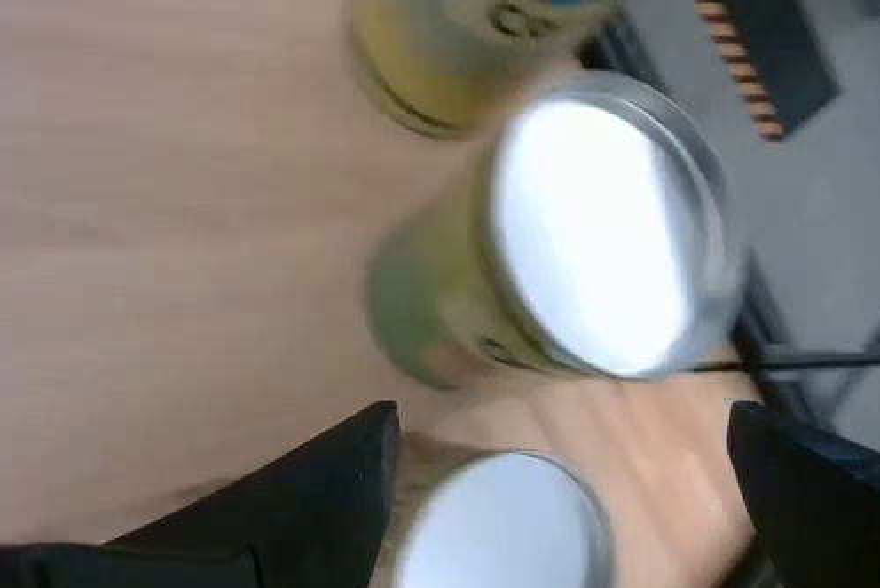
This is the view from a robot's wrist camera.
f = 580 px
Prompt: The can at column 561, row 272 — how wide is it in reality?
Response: about 6.3cm

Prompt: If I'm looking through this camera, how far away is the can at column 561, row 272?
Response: about 12.2cm

